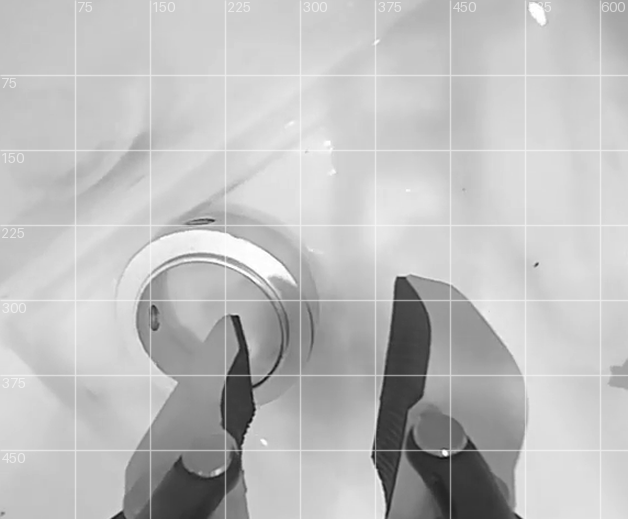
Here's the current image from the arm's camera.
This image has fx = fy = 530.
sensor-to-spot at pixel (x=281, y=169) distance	13.4 centimetres.
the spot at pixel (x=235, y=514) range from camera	8.3 centimetres.
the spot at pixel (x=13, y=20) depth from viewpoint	12.5 centimetres.
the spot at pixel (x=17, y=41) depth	12.7 centimetres.
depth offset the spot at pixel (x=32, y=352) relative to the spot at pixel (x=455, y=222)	3.1 centimetres.
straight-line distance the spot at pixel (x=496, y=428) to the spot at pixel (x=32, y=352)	14.3 centimetres.
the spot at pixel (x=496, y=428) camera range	8.9 centimetres.
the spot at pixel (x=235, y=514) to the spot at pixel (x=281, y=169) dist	8.1 centimetres.
